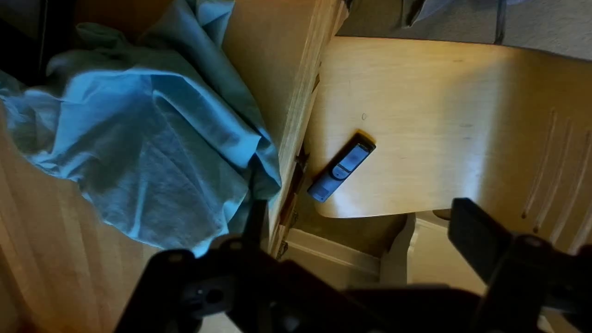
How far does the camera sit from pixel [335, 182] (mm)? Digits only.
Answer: 777
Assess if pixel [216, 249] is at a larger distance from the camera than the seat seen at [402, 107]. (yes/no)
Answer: No
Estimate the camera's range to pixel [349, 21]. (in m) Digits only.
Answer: 0.962
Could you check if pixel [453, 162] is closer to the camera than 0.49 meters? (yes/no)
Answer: No
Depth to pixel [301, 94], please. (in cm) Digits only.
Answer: 34.2
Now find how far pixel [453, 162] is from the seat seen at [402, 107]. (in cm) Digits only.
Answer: 17.0
